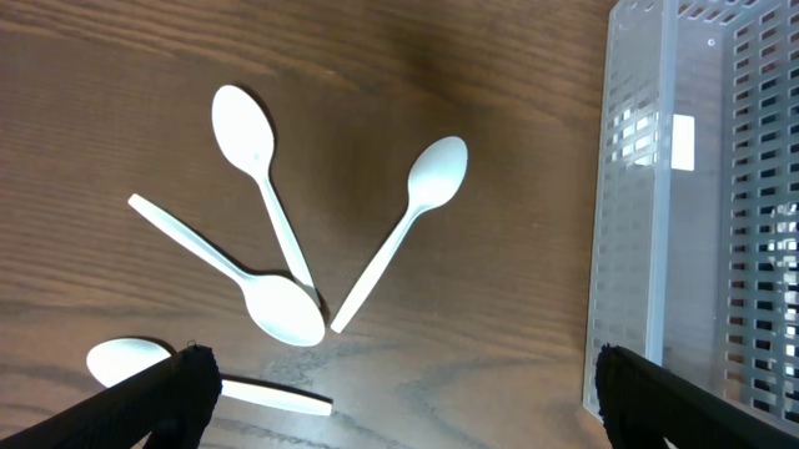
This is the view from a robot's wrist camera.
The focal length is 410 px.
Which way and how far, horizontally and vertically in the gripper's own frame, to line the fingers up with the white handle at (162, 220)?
16.9 cm to the left, 5.0 cm down

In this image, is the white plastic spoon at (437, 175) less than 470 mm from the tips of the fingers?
yes

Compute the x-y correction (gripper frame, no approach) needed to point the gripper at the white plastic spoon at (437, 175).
2.6 cm to the right, 2.8 cm down

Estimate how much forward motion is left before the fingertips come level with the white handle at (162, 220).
18.7 cm

